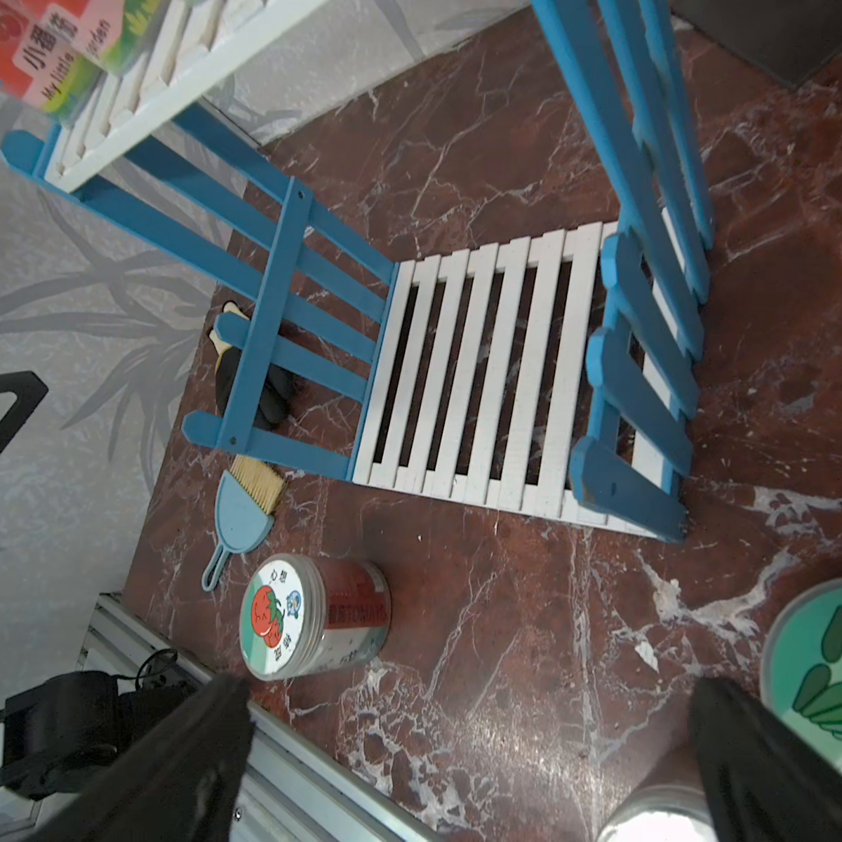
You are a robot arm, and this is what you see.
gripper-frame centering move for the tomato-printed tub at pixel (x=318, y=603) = Left: 111 mm; down: 172 mm
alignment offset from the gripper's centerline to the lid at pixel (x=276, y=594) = Left: 148 mm; down: 179 mm
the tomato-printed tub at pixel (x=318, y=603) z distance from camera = 341 mm
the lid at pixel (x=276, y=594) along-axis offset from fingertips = 203 mm
